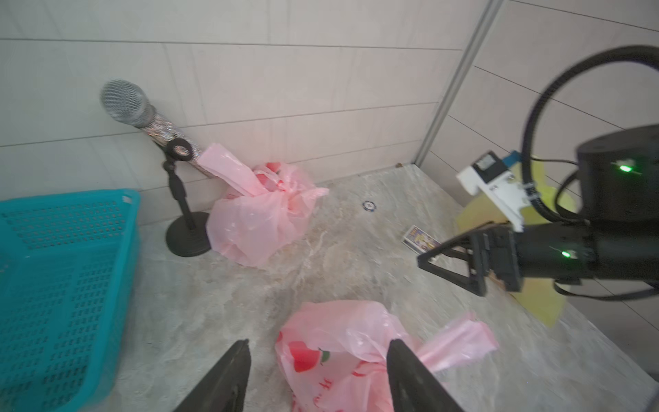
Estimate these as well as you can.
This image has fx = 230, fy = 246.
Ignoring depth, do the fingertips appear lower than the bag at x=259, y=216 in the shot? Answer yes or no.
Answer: Yes.
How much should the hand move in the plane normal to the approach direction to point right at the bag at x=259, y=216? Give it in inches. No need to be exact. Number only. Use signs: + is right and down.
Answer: [-4, 4]
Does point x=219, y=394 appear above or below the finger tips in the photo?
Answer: Below.
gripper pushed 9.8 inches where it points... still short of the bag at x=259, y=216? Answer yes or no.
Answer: Yes.
